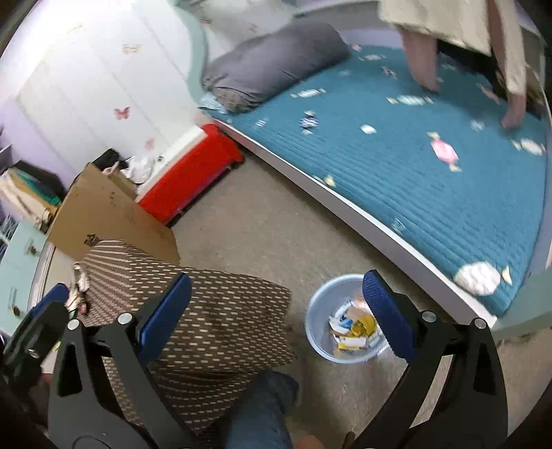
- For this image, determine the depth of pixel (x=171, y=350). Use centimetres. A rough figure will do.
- 18 cm
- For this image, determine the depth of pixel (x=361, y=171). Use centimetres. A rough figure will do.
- 52 cm
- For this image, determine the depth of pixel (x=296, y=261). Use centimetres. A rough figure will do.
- 94 cm
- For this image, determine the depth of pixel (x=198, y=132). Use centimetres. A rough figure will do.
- 134 cm
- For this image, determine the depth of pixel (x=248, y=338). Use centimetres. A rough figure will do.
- 28 cm
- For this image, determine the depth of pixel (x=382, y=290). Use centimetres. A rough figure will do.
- 9 cm
